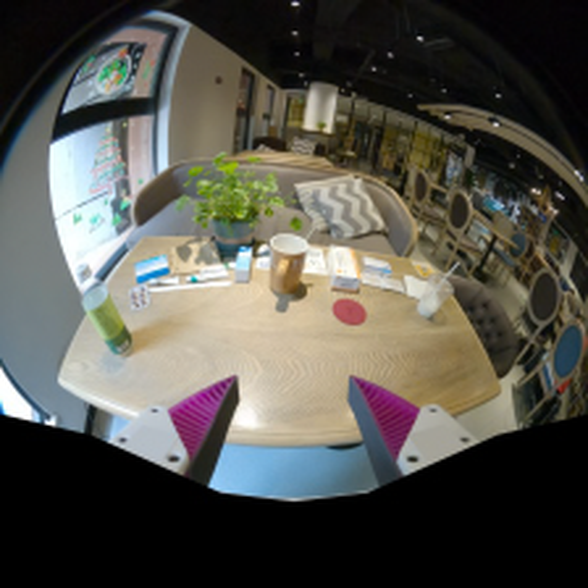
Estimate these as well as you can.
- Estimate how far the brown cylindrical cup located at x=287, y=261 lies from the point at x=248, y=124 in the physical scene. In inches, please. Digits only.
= 179.0
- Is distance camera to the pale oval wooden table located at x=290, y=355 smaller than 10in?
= No.
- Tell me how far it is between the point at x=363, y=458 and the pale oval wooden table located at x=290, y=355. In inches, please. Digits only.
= 34.8
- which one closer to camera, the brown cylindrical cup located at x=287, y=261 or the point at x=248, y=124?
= brown cylindrical cup located at x=287, y=261
